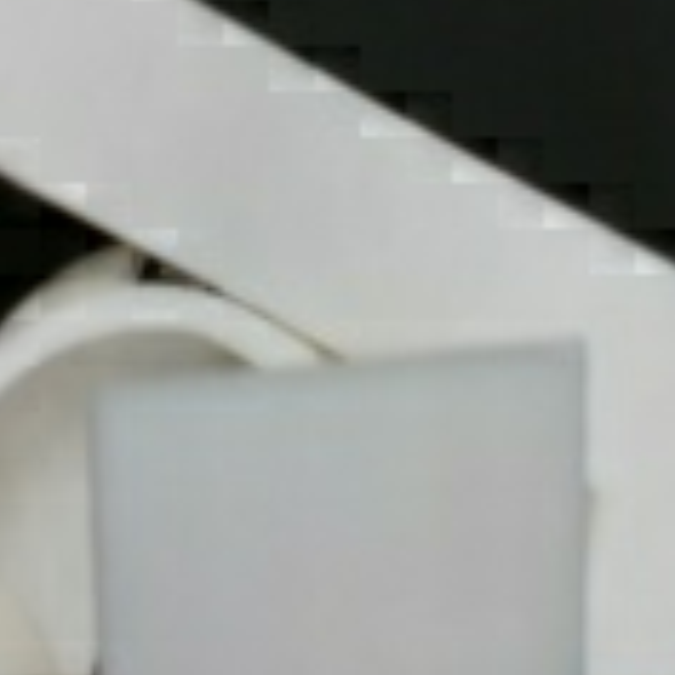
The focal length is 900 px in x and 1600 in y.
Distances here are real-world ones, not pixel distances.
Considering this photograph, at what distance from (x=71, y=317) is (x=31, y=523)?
3.0cm

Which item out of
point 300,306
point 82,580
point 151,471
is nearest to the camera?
point 151,471

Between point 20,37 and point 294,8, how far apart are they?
49 millimetres

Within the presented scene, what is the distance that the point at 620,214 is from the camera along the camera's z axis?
6.29 inches

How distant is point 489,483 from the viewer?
0.238ft

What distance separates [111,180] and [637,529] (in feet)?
0.263

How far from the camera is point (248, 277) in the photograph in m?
0.125

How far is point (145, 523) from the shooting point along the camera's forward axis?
2.76 inches

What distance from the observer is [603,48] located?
157 millimetres

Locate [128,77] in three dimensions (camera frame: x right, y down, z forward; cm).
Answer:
(-2.8, -2.0, 12.1)

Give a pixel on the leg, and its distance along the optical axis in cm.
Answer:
(346, 580), 7.2 cm

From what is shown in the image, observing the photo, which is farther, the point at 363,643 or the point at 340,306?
the point at 340,306

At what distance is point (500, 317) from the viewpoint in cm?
13.0

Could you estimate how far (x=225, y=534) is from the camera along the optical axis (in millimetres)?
71

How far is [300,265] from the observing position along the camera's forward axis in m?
0.126

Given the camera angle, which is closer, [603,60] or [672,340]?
[672,340]

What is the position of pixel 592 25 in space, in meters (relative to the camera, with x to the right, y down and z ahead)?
(0.043, -0.030, 0.156)

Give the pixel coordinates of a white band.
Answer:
(203, 94)

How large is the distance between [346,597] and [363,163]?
0.059 m
